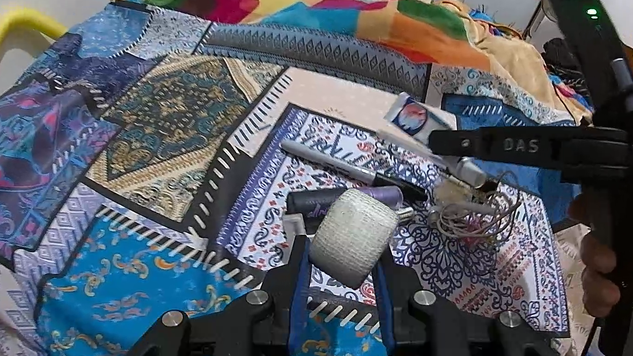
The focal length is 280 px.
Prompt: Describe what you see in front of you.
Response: A patchwork-patterned fabric in blue, white, brown and purple covers the surface, with a brightly coloured cloth behind it. A pale, silvery textured object is at my gripper's jaws, and beyond it lie a pen-like item, a dark cylindrical item and a bundled pale cord. A person's fingers show at the right edge, by a black part of the device.

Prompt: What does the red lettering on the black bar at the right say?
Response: It says DAS, but the lettering is pale, not red.

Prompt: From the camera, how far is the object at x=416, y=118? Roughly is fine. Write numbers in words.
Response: Twenty-two centimetres

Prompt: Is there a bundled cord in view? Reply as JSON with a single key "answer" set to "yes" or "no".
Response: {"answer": "yes"}

